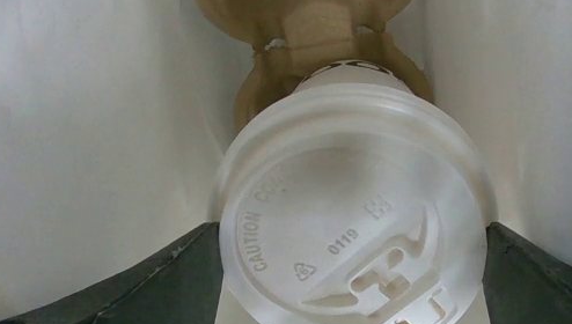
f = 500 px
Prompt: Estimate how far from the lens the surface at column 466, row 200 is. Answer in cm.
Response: 12.5 cm

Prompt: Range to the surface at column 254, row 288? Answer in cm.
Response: 14.3 cm

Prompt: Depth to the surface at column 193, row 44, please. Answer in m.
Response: 0.252 m

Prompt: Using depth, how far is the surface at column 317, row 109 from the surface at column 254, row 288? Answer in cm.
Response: 5.4 cm

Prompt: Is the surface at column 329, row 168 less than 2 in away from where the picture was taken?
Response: nope

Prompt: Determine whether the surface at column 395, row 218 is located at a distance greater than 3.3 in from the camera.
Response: yep

